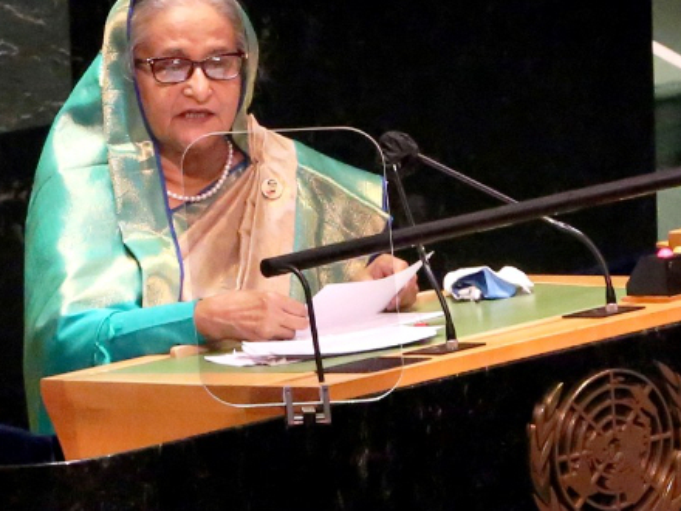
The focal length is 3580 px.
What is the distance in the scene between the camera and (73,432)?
6.00 m

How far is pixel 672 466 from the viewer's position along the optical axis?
6303mm

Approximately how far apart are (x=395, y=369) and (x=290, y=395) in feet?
0.93

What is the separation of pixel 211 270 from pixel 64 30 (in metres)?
3.69

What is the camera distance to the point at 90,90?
7.70 meters

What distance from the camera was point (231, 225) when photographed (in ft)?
22.3

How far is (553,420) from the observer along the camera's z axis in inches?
235

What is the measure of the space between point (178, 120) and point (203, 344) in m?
1.18

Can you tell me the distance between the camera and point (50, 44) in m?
10.0

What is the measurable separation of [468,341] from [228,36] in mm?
1461

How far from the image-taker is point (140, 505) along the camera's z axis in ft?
16.5

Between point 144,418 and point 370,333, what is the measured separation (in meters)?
0.41

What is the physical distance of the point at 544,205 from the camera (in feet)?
20.3

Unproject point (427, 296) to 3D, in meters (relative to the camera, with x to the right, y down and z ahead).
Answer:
(0.18, 0.09, 7.52)

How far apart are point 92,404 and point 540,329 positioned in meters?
0.87

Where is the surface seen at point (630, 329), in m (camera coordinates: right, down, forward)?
(0.51, 0.13, 6.33)

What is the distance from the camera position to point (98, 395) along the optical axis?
5.87 metres

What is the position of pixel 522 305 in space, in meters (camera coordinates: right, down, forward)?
(0.36, 0.10, 7.12)

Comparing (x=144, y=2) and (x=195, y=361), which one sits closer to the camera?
(x=195, y=361)

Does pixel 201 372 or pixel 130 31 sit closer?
pixel 201 372

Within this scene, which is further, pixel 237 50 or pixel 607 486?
pixel 237 50
